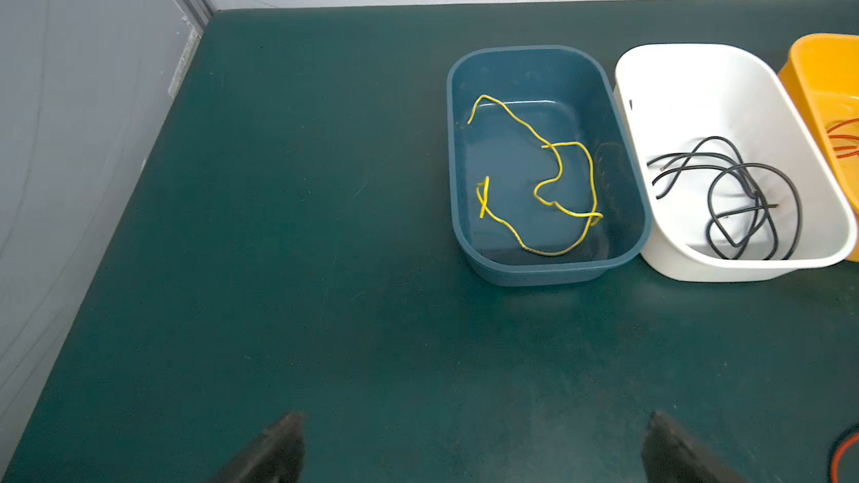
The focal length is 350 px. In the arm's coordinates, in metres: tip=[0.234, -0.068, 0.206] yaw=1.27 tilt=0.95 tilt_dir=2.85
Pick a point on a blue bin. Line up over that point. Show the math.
Blue bin: at (550, 82)
Where the gripper would land: (467, 437)
Gap right in the picture ≈ 0.097 m
Gap up in the picture ≈ 0.339 m
Picture right, in the arm's axes = (cos(yaw), sin(yaw)) = (cos(1.27), sin(1.27)) = (0.296, 0.955)
Picture up, in the arm's axes = (-sin(yaw), cos(yaw)) = (-0.955, 0.296)
Move = gap right · picture right + gap up · picture up = 0.097 · (0.296, 0.955) + 0.339 · (-0.955, 0.296) = (-0.295, 0.193) m
New position = tip + move = (0.234, -0.068) + (-0.295, 0.193) = (-0.061, 0.125) m
Length of the move = √((-0.295)² + 0.193²) = 0.353 m
Lined up before moving (within 0.02 m)? 0.353 ≥ 0.02, so no
